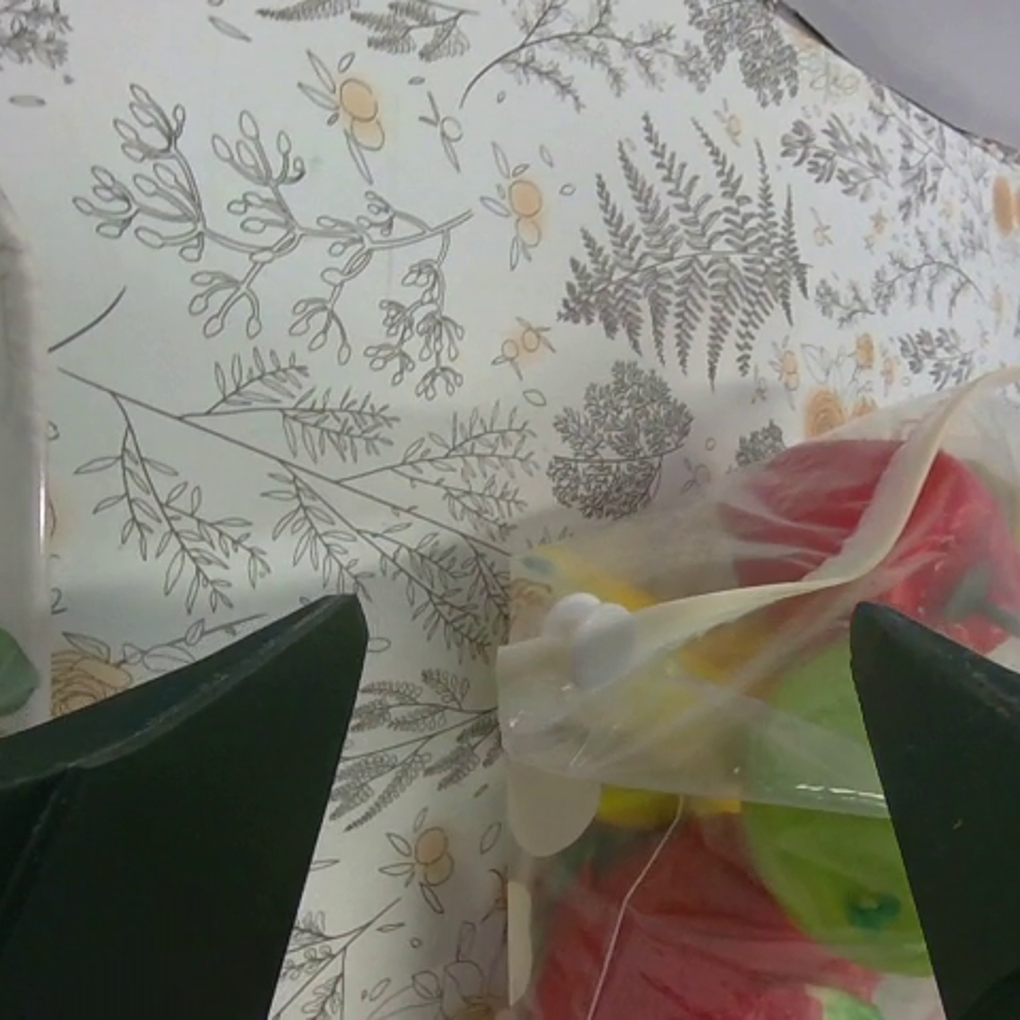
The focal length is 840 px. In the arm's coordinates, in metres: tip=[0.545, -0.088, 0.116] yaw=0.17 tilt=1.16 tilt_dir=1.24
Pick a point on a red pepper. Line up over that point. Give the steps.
Red pepper: pixel (957, 574)
Going straight down, the gripper lands at: (336, 600)
Error right in the picture ≈ 0.131 m
Error up in the picture ≈ 0.008 m
Picture right, in the arm's axes = (cos(yaw), sin(yaw)) = (cos(0.17), sin(0.17)) = (0.986, 0.169)
Picture up, in the arm's axes = (-sin(yaw), cos(yaw)) = (-0.169, 0.986)
Move = error right × picture right + error up × picture up = 0.131 × (0.986, 0.169) + 0.008 × (-0.169, 0.986) = (0.128, 0.030) m
Goal = tip + move = (0.545, -0.088) + (0.128, 0.030) = (0.673, -0.058) m
Length of the move = √(0.128² + 0.030²) = 0.131 m
Lined up to begin with (within 0.02 m)? 0.131 ≥ 0.02, so no
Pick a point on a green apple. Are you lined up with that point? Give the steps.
Green apple: pixel (829, 865)
Going straight down, the gripper lands at: (336, 600)
Error right in the picture ≈ 0.059 m
Error up in the picture ≈ -0.056 m
Picture right, in the arm's axes = (cos(yaw), sin(yaw)) = (cos(0.17), sin(0.17)) = (0.986, 0.169)
Picture up, in the arm's axes = (-sin(yaw), cos(yaw)) = (-0.169, 0.986)
Move = error right × picture right + error up × picture up = 0.059 × (0.986, 0.169) + (-0.056) × (-0.169, 0.986) = (0.068, -0.045) m
Goal = tip + move = (0.545, -0.088) + (0.068, -0.045) = (0.613, -0.133) m
Length of the move = √(0.068² + (-0.045)²) = 0.082 m
Lined up (within 0.02 m)? 0.082 ≥ 0.02, so no
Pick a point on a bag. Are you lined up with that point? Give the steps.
Bag: pixel (706, 872)
Going straight down, the gripper lands at: (336, 600)
Error right in the picture ≈ 0.064 m
Error up in the picture ≈ -0.068 m
Picture right, in the arm's axes = (cos(yaw), sin(yaw)) = (cos(0.17), sin(0.17)) = (0.986, 0.169)
Picture up, in the arm's axes = (-sin(yaw), cos(yaw)) = (-0.169, 0.986)
Move = error right × picture right + error up × picture up = 0.064 × (0.986, 0.169) + (-0.068) × (-0.169, 0.986) = (0.075, -0.056) m
Goal = tip + move = (0.545, -0.088) + (0.075, -0.056) = (0.620, -0.144) m
Length of the move = √(0.075² + (-0.056)²) = 0.094 m
Lined up (within 0.02 m)? 0.094 ≥ 0.02, so no
